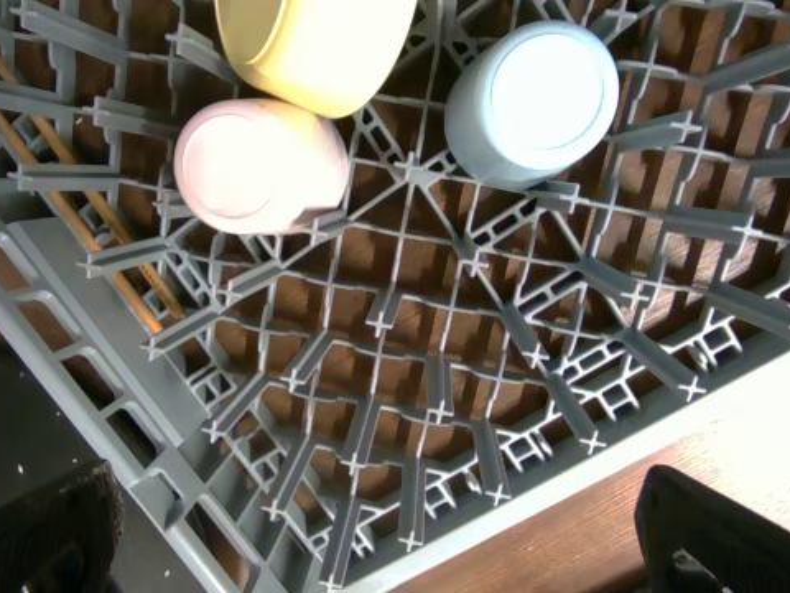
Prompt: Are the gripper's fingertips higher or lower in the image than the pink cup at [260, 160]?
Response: The gripper's fingertips are lower in the image.

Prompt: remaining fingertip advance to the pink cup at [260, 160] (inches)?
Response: Around 6.4 inches to go.

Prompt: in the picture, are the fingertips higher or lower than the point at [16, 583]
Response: In the picture, the fingertips appear higher than the point at [16, 583].

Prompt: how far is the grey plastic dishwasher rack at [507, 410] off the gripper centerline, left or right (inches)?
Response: Estimate: 3.5 inches to the right.

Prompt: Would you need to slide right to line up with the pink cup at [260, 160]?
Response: no

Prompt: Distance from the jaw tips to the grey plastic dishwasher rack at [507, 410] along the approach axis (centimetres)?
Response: Still 21.9 centimetres.

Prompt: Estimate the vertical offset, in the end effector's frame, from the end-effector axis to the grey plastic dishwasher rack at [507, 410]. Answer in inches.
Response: Move the gripper 5.7 inches down.

